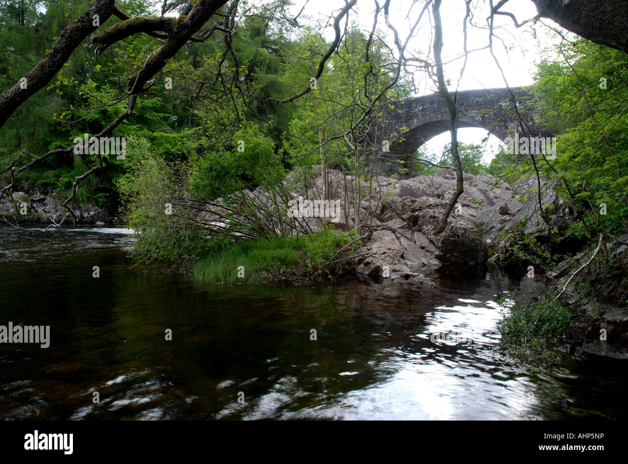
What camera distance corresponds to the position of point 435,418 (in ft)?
14.9

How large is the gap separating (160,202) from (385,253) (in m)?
7.73

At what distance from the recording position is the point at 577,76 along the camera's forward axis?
12.7 feet

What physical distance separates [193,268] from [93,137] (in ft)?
31.6

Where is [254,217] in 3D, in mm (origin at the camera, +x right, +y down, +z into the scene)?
(-2025, -488, 14234)

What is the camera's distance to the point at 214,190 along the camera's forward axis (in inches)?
516

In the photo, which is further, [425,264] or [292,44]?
[292,44]

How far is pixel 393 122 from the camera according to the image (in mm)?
25781

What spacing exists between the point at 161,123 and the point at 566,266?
2934 centimetres

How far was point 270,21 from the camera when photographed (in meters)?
7.25

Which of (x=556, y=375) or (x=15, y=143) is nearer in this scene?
(x=556, y=375)

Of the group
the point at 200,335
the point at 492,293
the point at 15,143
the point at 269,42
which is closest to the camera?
the point at 200,335

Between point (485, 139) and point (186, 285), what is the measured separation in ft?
30.4

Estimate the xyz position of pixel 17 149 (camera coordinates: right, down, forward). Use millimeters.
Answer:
(-21065, -5854, 29562)

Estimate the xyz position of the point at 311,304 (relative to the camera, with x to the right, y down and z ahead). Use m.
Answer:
(-0.05, 1.67, 9.58)

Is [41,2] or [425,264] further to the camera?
[41,2]

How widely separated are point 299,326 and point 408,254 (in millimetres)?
8762

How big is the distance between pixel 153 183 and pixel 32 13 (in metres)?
24.5

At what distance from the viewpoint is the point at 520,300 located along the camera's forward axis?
9320 mm

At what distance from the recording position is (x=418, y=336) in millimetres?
7344

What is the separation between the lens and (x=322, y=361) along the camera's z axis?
6.04m

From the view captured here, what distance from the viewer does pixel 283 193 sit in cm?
1402

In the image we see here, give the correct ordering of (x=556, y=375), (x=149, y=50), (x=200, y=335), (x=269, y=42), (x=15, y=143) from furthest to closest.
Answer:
(x=269, y=42), (x=15, y=143), (x=149, y=50), (x=200, y=335), (x=556, y=375)
